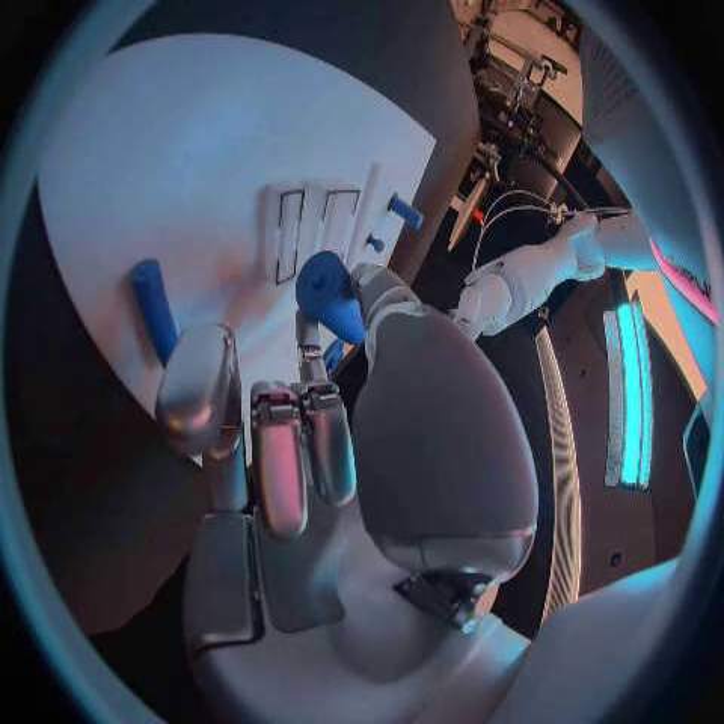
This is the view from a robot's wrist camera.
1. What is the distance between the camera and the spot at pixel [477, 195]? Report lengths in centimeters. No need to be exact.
116 cm
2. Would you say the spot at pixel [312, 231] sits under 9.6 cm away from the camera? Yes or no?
no
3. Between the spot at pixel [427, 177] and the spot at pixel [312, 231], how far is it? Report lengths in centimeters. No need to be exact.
28 cm
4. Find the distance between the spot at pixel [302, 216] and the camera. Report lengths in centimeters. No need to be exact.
12 cm
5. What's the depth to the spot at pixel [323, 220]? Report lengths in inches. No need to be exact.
5 in
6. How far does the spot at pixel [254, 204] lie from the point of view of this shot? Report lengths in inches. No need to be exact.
4 in
